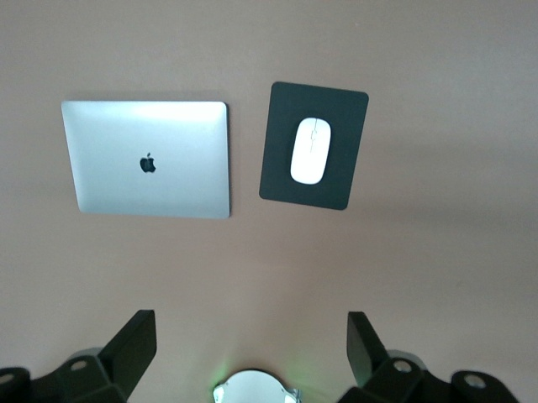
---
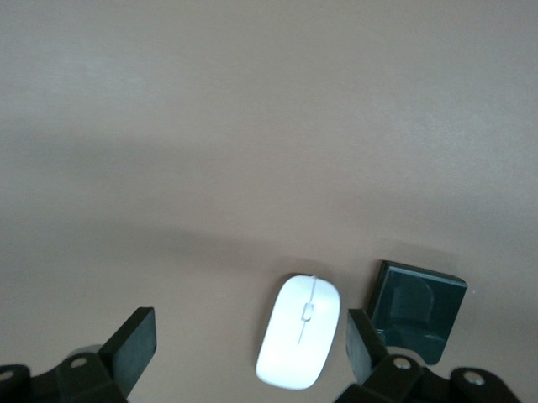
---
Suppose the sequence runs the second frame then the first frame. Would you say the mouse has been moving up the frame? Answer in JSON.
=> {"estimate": "yes"}
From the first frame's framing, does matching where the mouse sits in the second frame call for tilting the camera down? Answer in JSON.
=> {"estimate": "no"}
